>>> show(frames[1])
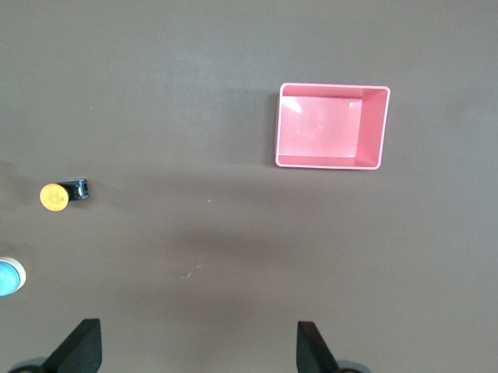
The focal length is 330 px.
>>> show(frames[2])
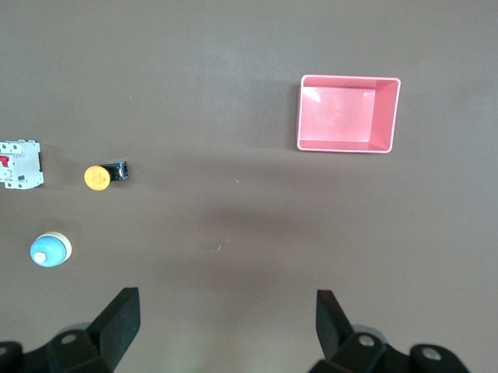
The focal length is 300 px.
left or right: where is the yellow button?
left
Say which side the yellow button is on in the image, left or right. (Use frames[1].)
left
